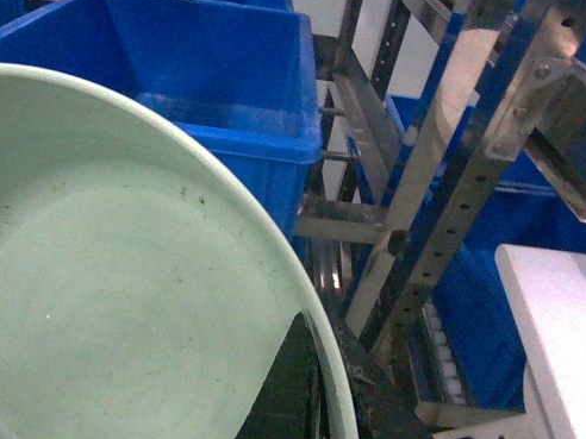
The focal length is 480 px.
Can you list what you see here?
A pale round dish-like object, blue bins, metal rails with holes, a white slab and dark gripper parts.
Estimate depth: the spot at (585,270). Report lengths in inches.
21.0 inches.
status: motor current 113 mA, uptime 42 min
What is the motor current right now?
The motor current is 113 mA.
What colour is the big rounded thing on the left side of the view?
It is a very pale green.
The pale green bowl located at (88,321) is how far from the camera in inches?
4.5 inches.
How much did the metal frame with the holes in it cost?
Can't tell from a photo.
